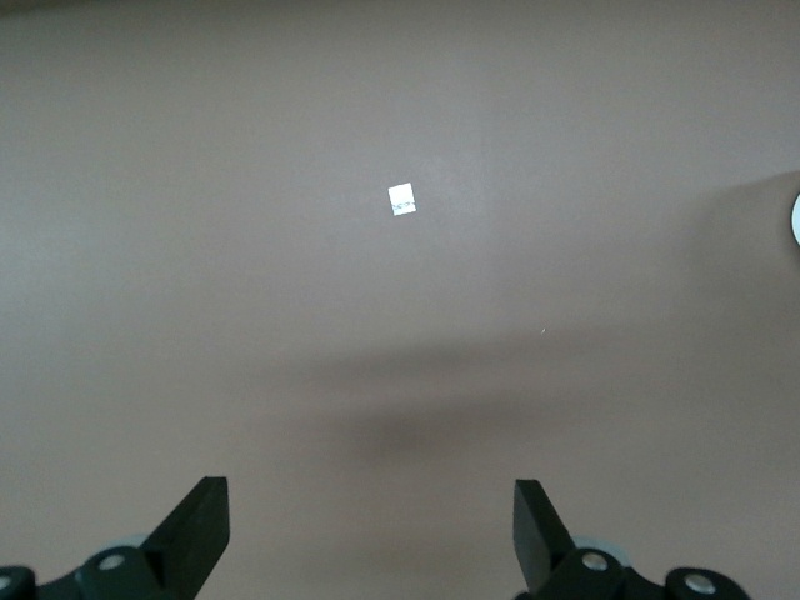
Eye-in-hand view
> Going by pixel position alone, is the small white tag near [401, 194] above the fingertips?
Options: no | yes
yes
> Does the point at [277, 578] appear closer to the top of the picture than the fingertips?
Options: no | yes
no
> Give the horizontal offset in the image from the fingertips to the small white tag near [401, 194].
0.3 inches to the right
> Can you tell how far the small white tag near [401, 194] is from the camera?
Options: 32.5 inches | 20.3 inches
20.3 inches
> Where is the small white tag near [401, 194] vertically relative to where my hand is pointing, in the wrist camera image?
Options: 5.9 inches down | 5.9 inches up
5.9 inches up
